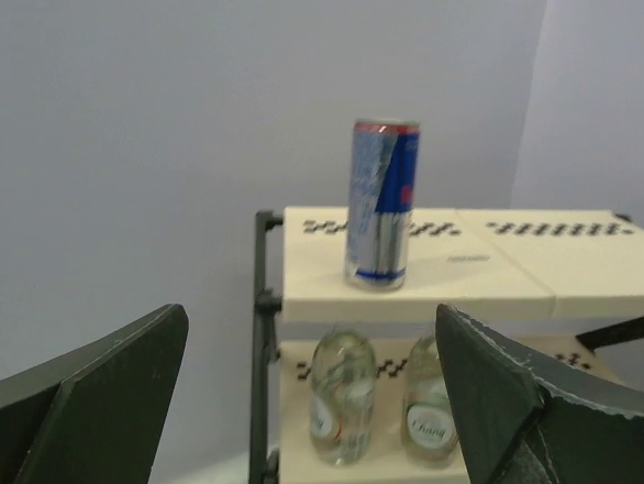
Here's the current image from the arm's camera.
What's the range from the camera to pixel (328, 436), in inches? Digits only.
16.4

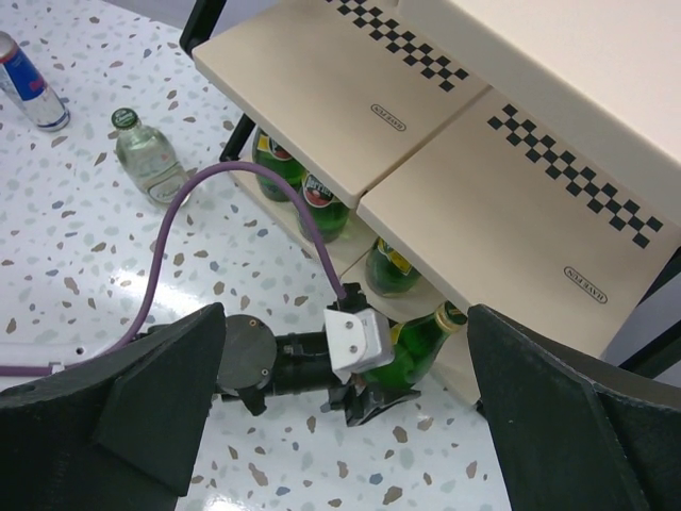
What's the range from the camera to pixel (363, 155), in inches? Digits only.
15.0

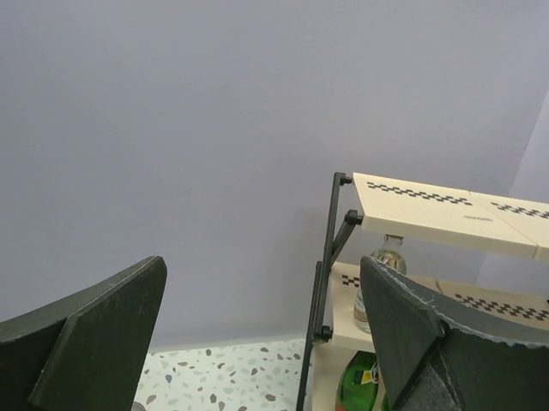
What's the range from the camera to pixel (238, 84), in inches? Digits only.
24.3

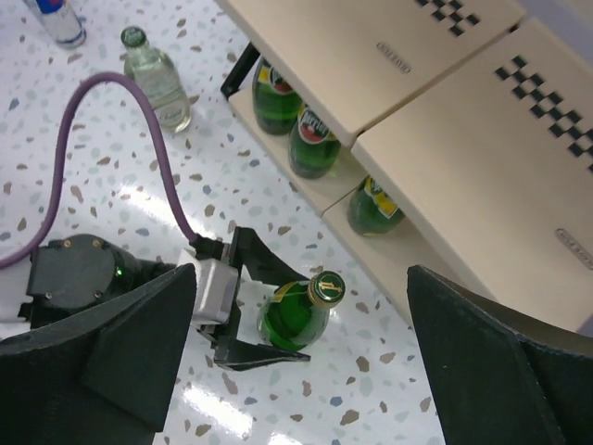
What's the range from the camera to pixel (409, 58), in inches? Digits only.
13.5

